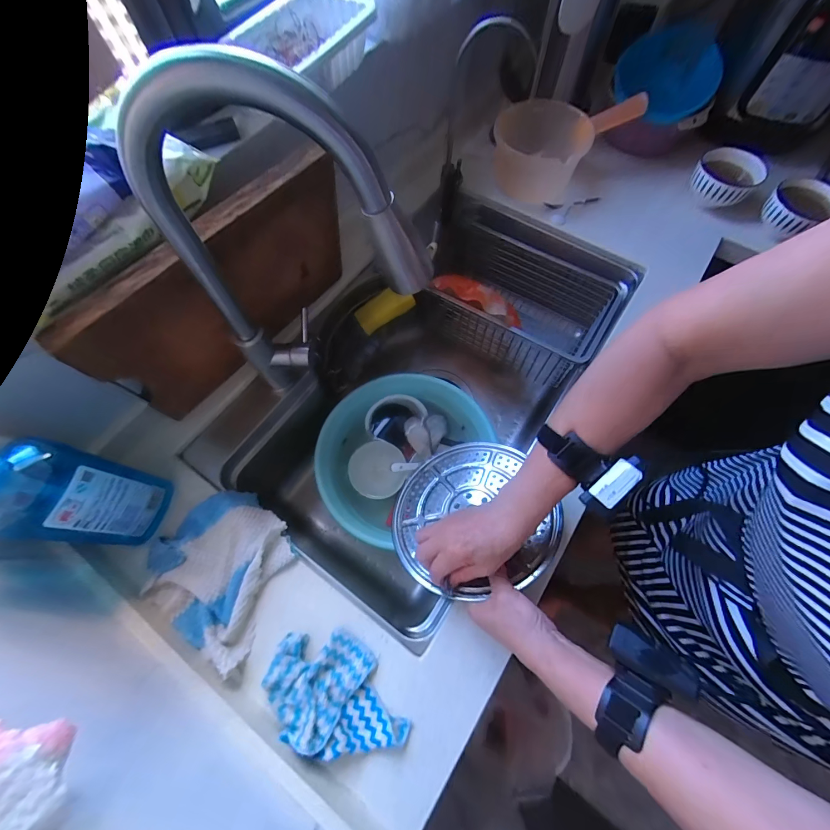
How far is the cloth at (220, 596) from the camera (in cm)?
45.8
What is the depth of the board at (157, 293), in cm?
45.8
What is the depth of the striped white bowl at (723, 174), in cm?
68.7
